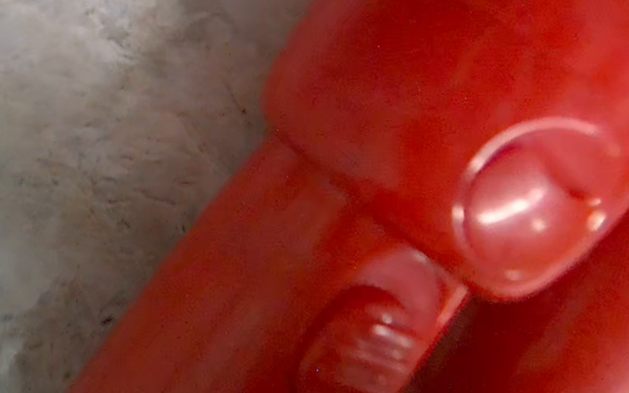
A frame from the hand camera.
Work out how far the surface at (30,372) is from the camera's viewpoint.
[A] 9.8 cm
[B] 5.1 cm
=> [A] 9.8 cm
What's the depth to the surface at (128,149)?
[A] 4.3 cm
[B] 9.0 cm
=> [B] 9.0 cm
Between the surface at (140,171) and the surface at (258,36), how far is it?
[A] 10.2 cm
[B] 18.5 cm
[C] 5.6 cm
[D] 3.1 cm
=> [D] 3.1 cm
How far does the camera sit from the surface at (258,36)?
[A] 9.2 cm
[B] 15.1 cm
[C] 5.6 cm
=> [A] 9.2 cm
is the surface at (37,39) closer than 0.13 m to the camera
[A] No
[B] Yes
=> [B] Yes
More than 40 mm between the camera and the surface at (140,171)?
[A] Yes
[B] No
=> [A] Yes
